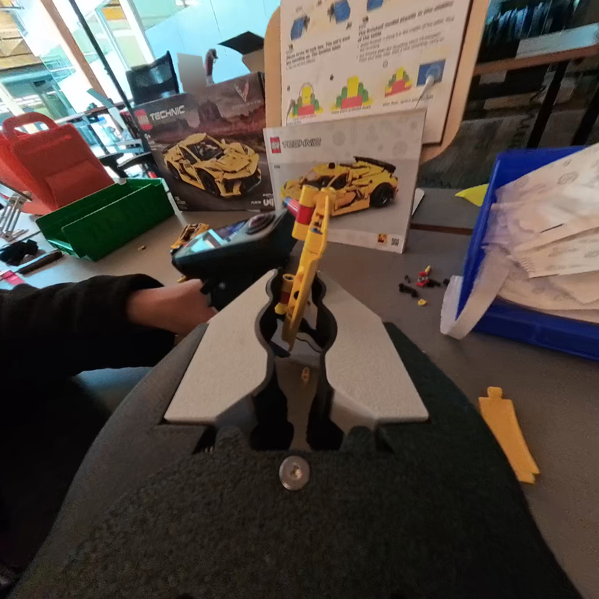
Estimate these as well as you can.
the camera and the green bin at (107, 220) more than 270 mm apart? Yes
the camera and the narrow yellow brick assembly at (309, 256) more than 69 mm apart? Yes
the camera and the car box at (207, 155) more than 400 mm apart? Yes
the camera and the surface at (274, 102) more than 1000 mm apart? No
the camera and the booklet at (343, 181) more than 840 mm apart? No
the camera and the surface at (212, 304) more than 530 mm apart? No
